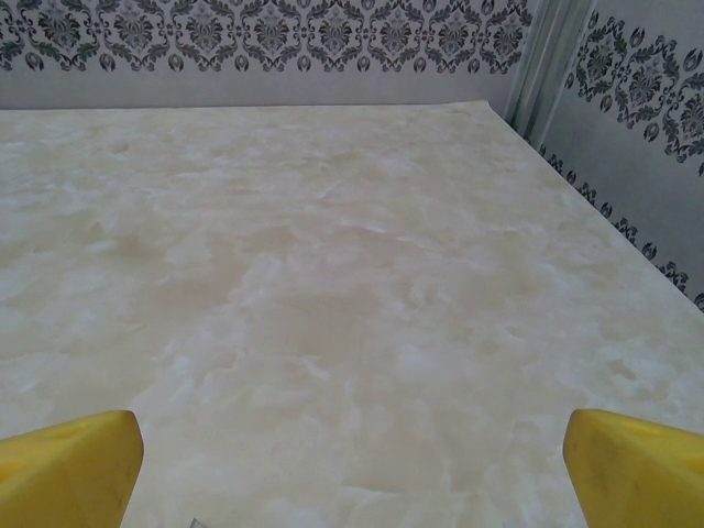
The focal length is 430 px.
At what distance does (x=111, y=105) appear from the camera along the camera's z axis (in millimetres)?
415

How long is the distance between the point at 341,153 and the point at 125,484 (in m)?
0.326

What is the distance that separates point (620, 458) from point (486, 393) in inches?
5.28

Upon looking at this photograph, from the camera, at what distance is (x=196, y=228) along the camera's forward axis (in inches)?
11.28

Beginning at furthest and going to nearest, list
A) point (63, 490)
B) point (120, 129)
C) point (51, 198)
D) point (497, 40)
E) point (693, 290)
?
point (497, 40) → point (120, 129) → point (693, 290) → point (51, 198) → point (63, 490)

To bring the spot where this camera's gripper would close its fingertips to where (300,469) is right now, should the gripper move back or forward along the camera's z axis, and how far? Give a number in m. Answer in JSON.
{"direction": "forward", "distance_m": 0.082}

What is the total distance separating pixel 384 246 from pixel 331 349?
91 millimetres

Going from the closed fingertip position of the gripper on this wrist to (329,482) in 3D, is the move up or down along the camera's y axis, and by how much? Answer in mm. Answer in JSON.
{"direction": "down", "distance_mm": 50}

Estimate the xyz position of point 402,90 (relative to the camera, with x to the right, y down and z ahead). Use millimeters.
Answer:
(53, -190, 462)

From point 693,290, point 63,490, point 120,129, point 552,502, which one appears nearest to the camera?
point 63,490

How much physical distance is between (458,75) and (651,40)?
17.4 cm

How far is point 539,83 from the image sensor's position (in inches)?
18.02

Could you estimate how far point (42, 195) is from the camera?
303mm

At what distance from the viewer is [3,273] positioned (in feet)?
0.803

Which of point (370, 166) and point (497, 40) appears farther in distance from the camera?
point (497, 40)

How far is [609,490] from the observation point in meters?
0.081

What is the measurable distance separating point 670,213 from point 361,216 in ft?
0.816

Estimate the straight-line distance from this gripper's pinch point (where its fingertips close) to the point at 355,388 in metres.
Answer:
0.114

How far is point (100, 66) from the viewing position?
1.290 ft

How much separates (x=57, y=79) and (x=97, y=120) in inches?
2.09

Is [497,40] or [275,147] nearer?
[275,147]

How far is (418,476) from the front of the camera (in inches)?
6.95

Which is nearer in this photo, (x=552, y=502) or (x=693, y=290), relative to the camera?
(x=552, y=502)

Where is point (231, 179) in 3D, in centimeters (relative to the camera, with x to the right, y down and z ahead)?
(-9.3, -6.9, 33.5)

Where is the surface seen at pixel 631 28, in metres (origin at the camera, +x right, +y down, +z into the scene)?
(0.238, -0.205, 0.365)

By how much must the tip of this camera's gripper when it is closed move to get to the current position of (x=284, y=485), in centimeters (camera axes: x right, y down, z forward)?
(-2.8, 5.1, 7.7)

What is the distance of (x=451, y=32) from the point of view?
0.432 m
